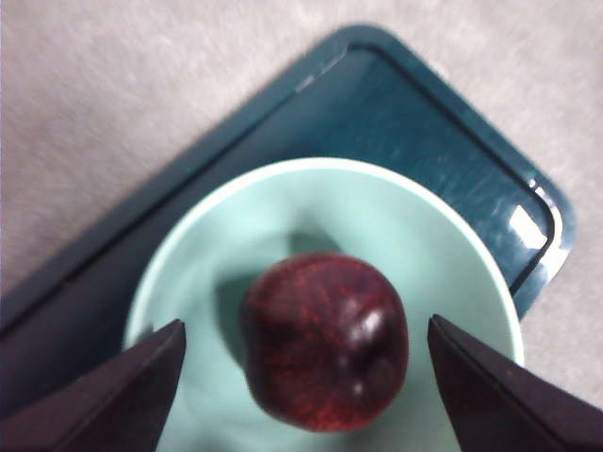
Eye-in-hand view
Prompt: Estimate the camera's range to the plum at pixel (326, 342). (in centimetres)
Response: 12.0

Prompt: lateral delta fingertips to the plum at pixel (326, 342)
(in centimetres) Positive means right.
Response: 0.4

